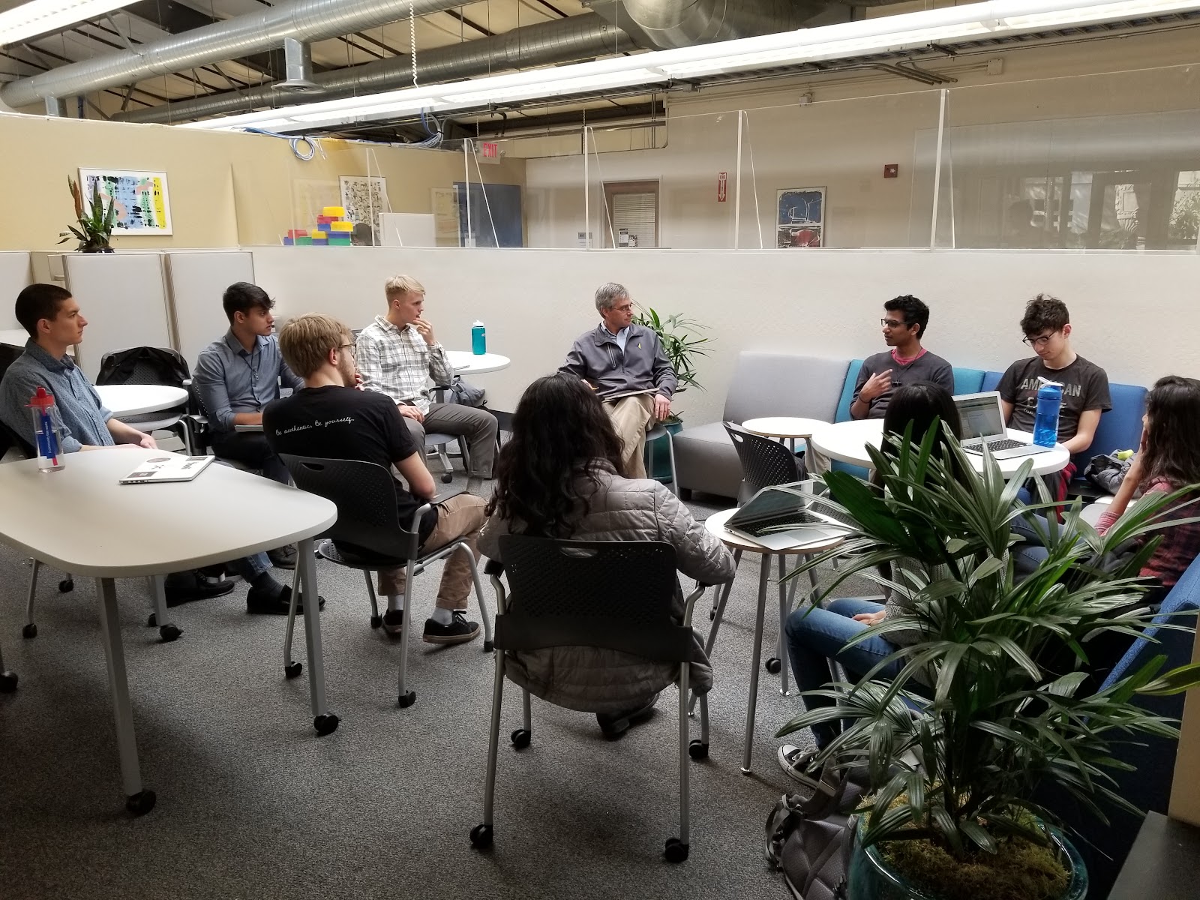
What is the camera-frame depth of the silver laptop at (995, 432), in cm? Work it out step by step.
Opposite edges: (961, 444), (1057, 444)
Actual span across the view ~ 35.9 cm
Span in pixels = 1057 - 961 = 96 px
Focal length ~ 840 px
Distance from the camera = focal length * actual span / span in pixels = 840 * 35.9 / 96 = 314.1 cm
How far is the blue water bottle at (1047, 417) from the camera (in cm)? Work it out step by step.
Opposite edges: (1050, 381), (1044, 446)
Actual span across the view ~ 24.8 cm
Span in pixels = sqrt((1050 - 1044)**2 + (446 - 381)**2) = 65 px
Distance from the camera = focal length * actual span / span in pixels = 840 * 24.8 / 65 = 320.5 cm
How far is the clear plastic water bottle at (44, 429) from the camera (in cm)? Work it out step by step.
Opposite edges: (40, 387), (52, 471)
Actual span across the view ~ 28.5 cm
Span in pixels = sqrt((52 - 40)**2 + (471 - 387)**2) = 85 px
Distance from the camera = focal length * actual span / span in pixels = 840 * 28.5 / 85 = 281.6 cm
